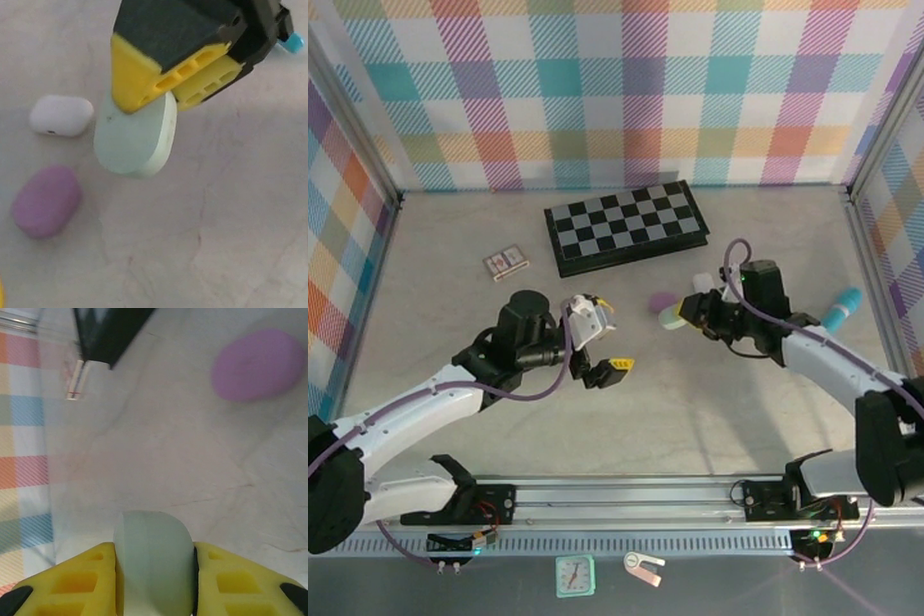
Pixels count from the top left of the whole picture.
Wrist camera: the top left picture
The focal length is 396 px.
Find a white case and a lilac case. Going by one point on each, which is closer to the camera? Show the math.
White case: at (62, 115), depth: about 38.1 cm
Lilac case: at (47, 201), depth: about 30.6 cm
Compare the depths: 30.6 < 38.1
Closer to the camera: lilac case
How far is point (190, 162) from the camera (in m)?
0.357
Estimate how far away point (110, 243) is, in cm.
30.7
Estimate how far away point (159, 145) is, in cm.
20.4
